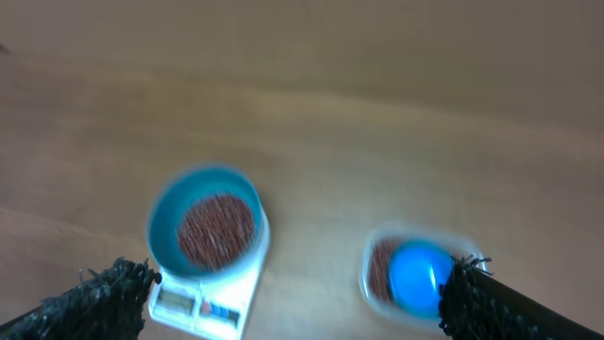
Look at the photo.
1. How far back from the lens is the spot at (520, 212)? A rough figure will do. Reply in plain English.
The picture puts the spot at (520, 212) at a depth of 19 in.
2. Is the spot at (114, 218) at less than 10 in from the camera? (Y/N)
N.
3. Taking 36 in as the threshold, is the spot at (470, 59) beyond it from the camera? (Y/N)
N.
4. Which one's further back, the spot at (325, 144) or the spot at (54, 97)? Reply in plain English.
Of the spot at (325, 144) and the spot at (54, 97), the one with the larger depth is the spot at (54, 97).
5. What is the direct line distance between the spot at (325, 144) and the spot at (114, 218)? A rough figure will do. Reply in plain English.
From the spot at (325, 144) to the spot at (114, 218) it is 16 in.
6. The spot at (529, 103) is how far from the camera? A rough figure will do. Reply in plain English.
The estimated depth of the spot at (529, 103) from the camera is 21 in.
